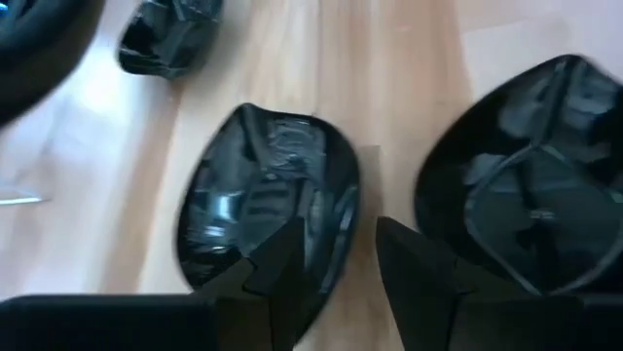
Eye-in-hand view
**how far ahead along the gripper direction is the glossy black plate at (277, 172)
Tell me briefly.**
Close to 2.6 cm.

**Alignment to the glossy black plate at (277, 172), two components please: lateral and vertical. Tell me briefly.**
The move is 2.5 cm to the left and 1.3 cm up.

